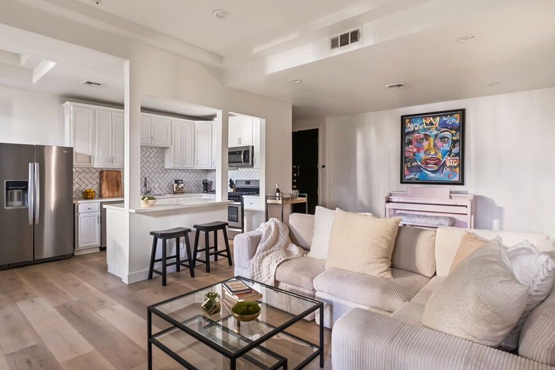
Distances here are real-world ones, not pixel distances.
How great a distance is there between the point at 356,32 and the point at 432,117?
320 cm

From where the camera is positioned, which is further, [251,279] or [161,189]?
[161,189]

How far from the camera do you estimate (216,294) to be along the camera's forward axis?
6.75 feet

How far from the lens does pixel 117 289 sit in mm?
3258

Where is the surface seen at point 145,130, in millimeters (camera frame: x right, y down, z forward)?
(-2399, -990, 5666)

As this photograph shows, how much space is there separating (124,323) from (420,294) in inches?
87.1

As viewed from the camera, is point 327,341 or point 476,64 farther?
point 476,64

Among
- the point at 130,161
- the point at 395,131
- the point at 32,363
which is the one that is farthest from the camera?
the point at 395,131

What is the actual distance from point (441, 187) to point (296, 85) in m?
3.11

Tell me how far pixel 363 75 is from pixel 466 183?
2806 mm

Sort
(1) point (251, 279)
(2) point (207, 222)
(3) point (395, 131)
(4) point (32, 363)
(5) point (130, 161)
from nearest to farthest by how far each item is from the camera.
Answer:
(4) point (32, 363) < (1) point (251, 279) < (5) point (130, 161) < (2) point (207, 222) < (3) point (395, 131)

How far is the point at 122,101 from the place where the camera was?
5.40m

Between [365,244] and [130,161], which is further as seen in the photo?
[130,161]

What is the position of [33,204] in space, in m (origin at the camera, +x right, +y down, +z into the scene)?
(-3.20, 0.25, 4.05)

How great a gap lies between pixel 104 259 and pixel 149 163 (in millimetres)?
2253

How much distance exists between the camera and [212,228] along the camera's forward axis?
12.8ft

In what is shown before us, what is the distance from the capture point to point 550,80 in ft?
14.0

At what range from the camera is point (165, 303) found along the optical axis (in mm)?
2043

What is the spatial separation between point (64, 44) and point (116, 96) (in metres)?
2.25

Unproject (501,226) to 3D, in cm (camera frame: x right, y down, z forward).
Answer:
(345, 64, 515)

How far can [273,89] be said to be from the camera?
462 cm

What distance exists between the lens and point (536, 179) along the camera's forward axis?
4.83 m

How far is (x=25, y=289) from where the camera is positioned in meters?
3.21
